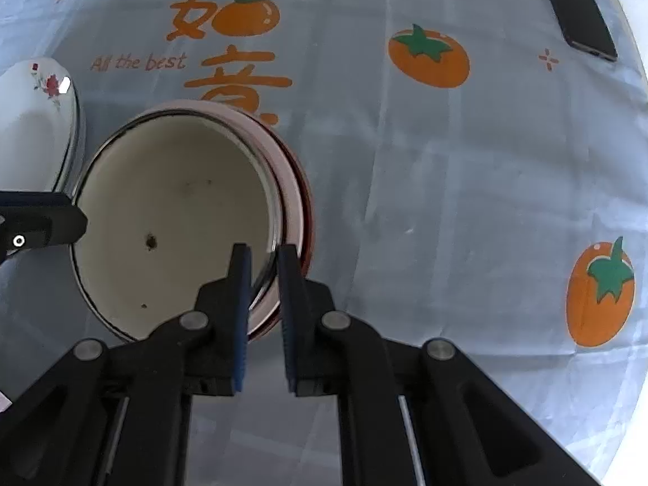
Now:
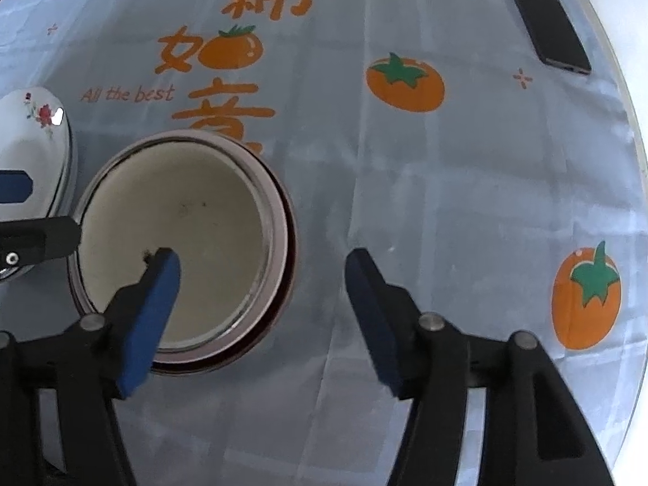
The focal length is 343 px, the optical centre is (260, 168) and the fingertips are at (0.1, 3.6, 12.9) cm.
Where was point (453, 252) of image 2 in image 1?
[472, 237]
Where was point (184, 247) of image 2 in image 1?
[188, 227]
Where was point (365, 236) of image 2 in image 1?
[383, 216]
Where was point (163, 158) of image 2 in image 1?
[161, 133]
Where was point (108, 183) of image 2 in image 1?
[105, 159]
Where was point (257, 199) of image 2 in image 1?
[262, 177]
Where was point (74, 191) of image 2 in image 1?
[81, 164]
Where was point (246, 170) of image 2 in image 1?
[251, 146]
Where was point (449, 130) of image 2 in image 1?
[472, 107]
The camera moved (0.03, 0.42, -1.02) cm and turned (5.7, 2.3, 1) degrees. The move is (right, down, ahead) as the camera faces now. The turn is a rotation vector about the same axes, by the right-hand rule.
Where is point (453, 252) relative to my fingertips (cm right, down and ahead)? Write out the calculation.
Same point in image 1: (472, 237)
Lens distortion: too large to triangulate
Depth by eye ≈ 19.0 cm
Right of the camera ≈ 12.4 cm
Down from the camera ≈ 5.4 cm
From the fingertips = (right, down, depth) - fingertips = (12.4, 5.4, 19.0) - (0.1, 3.6, 12.9) = (12.3, 1.8, 6.1) cm
If I closed now, would that point be between the fingertips? no
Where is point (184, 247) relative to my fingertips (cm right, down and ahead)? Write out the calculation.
Same point in image 1: (188, 227)
Lens distortion: too large to triangulate
Depth by eye ≈ 20.5 cm
Right of the camera ≈ -4.7 cm
Down from the camera ≈ 4.9 cm
From the fingertips = (right, down, depth) - fingertips = (-4.7, 4.9, 20.5) - (0.1, 3.6, 12.9) = (-4.8, 1.3, 7.6) cm
If I closed now, would that point be between the fingertips? no
